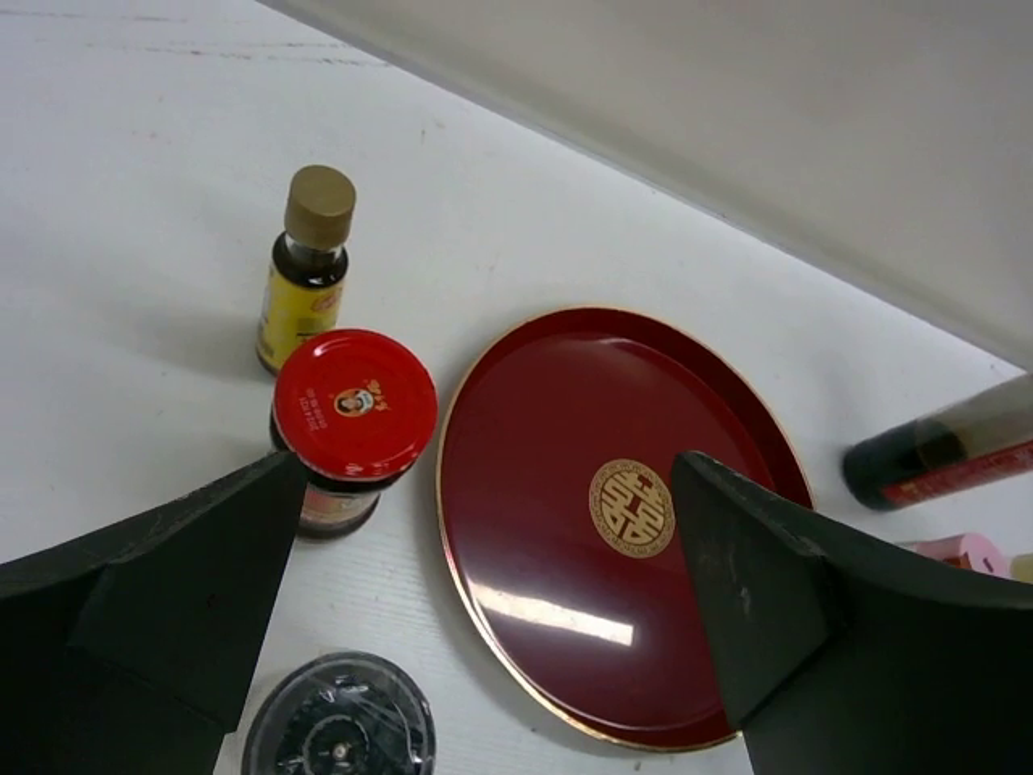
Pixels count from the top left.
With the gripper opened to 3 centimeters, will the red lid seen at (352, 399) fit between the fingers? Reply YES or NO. NO.
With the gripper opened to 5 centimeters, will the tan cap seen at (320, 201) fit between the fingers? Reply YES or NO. YES.
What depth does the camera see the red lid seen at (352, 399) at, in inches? Around 10.0 inches.
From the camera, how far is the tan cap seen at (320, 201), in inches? It's 10.5 inches away.
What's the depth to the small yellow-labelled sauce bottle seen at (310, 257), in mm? Around 295 millimeters.
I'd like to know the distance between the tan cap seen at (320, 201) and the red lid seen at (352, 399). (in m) They're about 0.087 meters apart.
